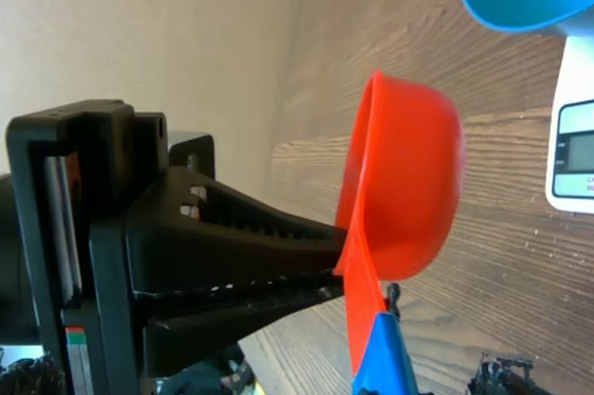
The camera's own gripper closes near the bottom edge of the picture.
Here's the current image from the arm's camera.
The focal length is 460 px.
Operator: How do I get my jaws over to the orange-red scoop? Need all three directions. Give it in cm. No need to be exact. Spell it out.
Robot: Four centimetres to the right, four centimetres up, four centimetres forward
